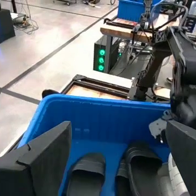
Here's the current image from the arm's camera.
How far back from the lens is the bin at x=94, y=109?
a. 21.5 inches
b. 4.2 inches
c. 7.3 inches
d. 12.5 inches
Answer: a
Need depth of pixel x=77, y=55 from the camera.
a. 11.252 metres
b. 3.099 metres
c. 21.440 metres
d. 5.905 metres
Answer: b
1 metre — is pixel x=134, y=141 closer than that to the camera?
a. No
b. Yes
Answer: b
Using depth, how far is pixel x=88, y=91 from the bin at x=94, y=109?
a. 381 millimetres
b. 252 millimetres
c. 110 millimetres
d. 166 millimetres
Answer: a
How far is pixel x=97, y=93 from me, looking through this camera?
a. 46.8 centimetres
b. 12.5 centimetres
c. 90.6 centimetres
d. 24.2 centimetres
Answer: c
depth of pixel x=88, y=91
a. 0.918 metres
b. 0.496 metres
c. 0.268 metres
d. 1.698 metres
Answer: a
